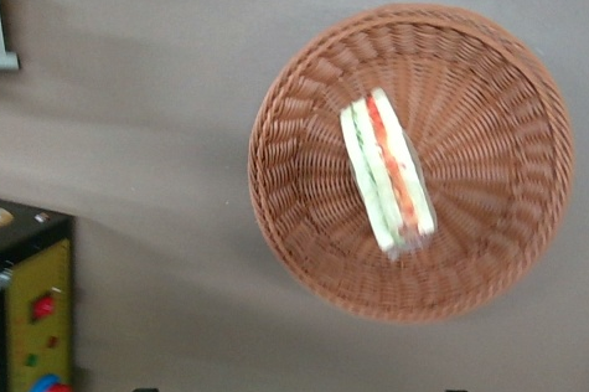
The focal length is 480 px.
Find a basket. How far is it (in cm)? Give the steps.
Pixel: (314, 99)
Edge pixels: (297, 277), (526, 48)
Size in pixels = sqrt((526 - 297)^2 + (277 - 48)^2) = 324 px
True size ≈ 28.8 cm
Depth = focal length * true size / size in pixels = 480 * 28.8 / 324 = 42.7 cm
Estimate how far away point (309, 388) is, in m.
0.589
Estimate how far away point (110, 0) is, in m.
0.457
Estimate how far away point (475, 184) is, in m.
0.473
